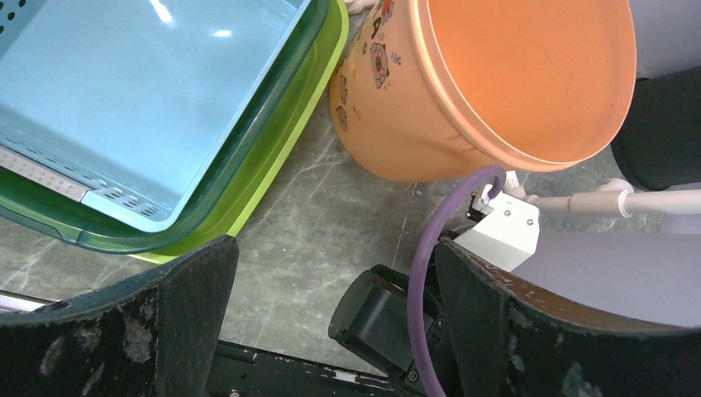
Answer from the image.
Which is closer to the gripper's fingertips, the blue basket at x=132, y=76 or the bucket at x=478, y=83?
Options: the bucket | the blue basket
the blue basket
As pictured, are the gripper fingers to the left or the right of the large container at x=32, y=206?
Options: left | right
right
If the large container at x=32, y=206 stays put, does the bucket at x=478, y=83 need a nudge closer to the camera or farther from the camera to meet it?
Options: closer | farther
closer
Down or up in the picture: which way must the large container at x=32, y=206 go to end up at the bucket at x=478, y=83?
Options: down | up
up
